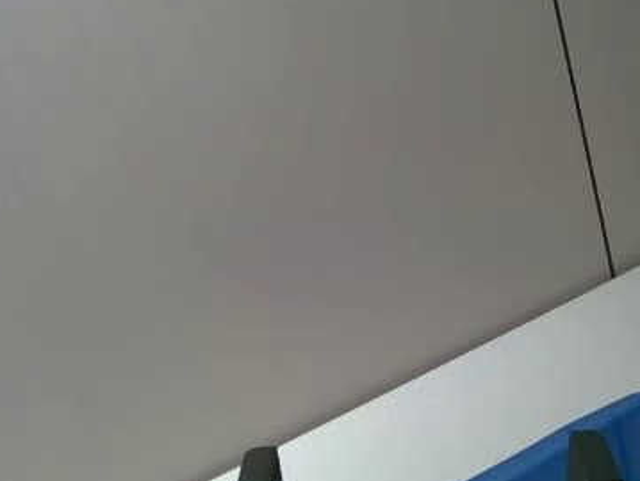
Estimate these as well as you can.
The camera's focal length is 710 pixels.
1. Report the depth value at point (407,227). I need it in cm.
Maybe 57.7 centimeters.
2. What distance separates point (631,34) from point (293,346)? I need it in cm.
~40.5 centimeters
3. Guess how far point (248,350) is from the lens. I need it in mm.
It's roughly 556 millimeters from the lens.
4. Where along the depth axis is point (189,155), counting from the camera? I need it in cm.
It's roughly 51.2 centimeters from the lens.
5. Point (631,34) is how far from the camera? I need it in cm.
60.3 centimeters, roughly.
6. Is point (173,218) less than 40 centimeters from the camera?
nope
